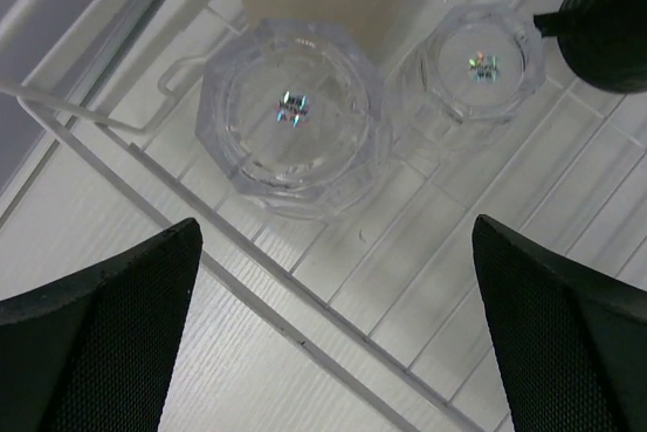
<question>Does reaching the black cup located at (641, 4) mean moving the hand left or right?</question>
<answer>To line up with the black cup located at (641, 4), the gripper must shift right.</answer>
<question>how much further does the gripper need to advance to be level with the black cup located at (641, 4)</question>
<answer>Projected onto the approach axis, the distance from the fingertips to the black cup located at (641, 4) comes to 8.9 centimeters.</answer>
